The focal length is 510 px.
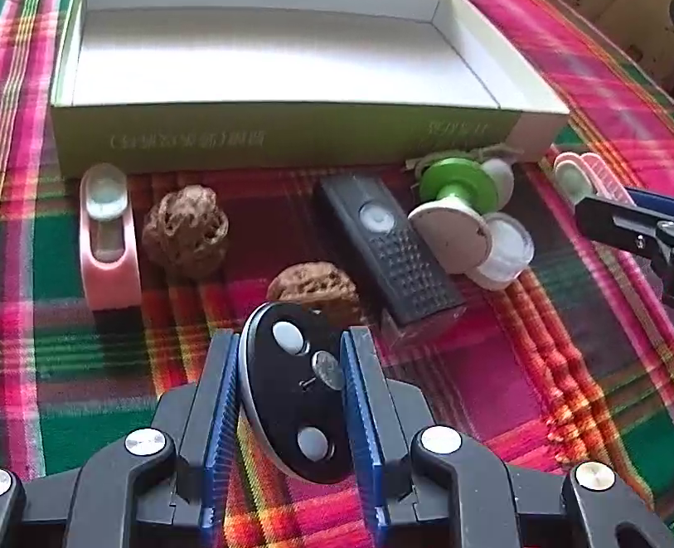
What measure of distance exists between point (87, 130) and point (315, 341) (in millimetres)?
112

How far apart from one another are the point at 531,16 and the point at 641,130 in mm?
163

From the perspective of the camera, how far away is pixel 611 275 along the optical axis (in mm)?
226

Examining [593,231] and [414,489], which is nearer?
[414,489]

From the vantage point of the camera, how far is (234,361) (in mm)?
108

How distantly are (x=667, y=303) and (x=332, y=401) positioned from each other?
0.361 feet

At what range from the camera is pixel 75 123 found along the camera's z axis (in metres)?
0.15

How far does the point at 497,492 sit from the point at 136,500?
0.177 feet

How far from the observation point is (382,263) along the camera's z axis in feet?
0.54

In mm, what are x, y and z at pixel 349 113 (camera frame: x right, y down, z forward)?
(5, -62, 191)

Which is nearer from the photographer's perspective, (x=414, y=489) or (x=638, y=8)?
(x=414, y=489)

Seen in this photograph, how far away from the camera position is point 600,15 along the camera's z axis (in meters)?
0.70

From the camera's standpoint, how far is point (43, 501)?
0.216ft

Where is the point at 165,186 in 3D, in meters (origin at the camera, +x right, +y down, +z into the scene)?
(-0.066, -0.033, 0.188)

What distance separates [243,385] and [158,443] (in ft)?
0.10

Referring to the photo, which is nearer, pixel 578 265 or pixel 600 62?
pixel 578 265

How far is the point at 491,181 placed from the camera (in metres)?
0.19

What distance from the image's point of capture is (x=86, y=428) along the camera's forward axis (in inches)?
5.12

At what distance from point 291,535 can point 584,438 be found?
0.369 ft

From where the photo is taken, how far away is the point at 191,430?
0.273 feet

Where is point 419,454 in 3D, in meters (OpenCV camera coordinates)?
(0.014, 0.030, 0.080)

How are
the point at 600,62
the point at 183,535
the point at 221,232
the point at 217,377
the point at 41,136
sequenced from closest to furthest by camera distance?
the point at 183,535 → the point at 217,377 → the point at 221,232 → the point at 41,136 → the point at 600,62

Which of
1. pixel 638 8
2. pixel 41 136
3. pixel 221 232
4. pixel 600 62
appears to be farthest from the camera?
pixel 638 8
